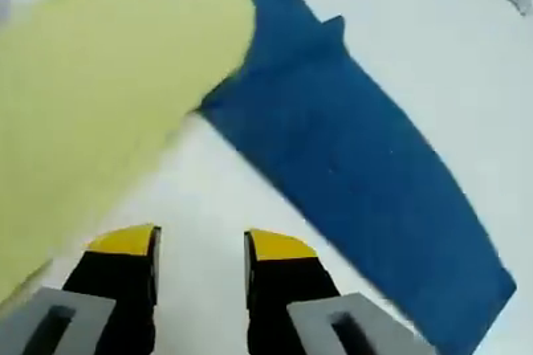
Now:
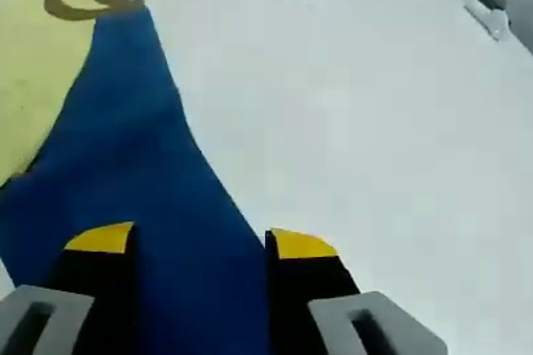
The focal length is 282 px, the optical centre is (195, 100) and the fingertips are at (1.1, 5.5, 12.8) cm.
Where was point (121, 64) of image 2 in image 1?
[284, 15]
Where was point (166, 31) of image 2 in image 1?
out of view
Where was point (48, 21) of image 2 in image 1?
out of view
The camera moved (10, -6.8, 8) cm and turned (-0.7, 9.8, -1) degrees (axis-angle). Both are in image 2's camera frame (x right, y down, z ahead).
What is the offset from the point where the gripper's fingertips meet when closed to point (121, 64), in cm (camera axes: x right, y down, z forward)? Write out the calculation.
In image 1: (284, 15)
Lens distortion: too large to triangulate
Depth by eye ~ 20.1 cm
Right of the camera ~ -5.4 cm
Down from the camera ~ -2.7 cm
From the fingertips = (right, down, depth) - fingertips = (-5.4, -2.7, 20.1) - (1.1, 5.5, 12.8) = (-6.5, -8.2, 7.3) cm
Between the fingers? no
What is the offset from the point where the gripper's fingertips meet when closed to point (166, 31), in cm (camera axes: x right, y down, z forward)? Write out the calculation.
In image 1: out of view, so can't triangulate
Depth by eye ~ 23.6 cm
Right of the camera ~ -2.5 cm
Down from the camera ~ -6.0 cm
From the fingertips = (right, down, depth) - fingertips = (-2.5, -6.0, 23.6) - (1.1, 5.5, 12.8) = (-3.6, -11.5, 10.8) cm
Between the fingers? no
